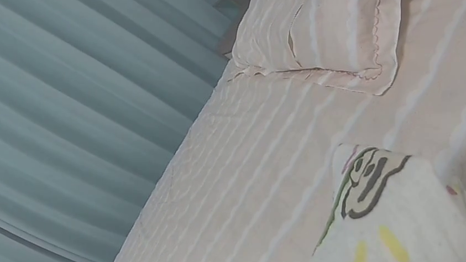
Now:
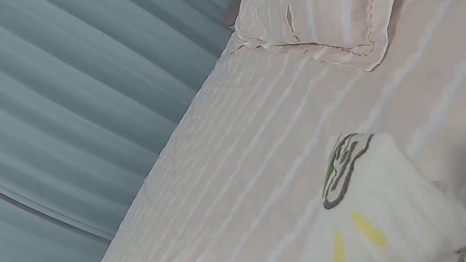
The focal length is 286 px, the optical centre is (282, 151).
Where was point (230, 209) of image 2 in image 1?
[234, 244]
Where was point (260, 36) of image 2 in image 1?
[258, 63]
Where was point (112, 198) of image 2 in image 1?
[109, 229]
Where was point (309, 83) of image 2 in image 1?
[314, 109]
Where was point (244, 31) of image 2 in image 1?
[241, 59]
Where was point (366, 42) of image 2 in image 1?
[373, 65]
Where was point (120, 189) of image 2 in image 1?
[117, 219]
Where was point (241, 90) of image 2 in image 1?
[240, 119]
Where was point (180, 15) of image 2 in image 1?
[176, 44]
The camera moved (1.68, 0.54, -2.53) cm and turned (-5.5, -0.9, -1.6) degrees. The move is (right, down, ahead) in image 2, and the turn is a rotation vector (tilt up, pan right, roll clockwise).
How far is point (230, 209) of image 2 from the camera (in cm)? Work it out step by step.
Same point in image 1: (234, 244)
Lens distortion: small
With the camera's turn undone = (234, 244) rotated by (5.5, 0.9, 1.6) degrees = (238, 213)
Disparity in x = 238 − 230 = 8 px, too small to triangulate
Depth by eye ≈ 50.7 cm
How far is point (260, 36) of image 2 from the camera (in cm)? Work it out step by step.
Same point in image 1: (258, 63)
Lens distortion: small
With the camera's turn undone = (258, 63) rotated by (5.5, 0.9, 1.6) degrees = (265, 31)
Disparity in x = 265 − 260 = 5 px, too small to triangulate
Depth by eye ≈ 73.2 cm
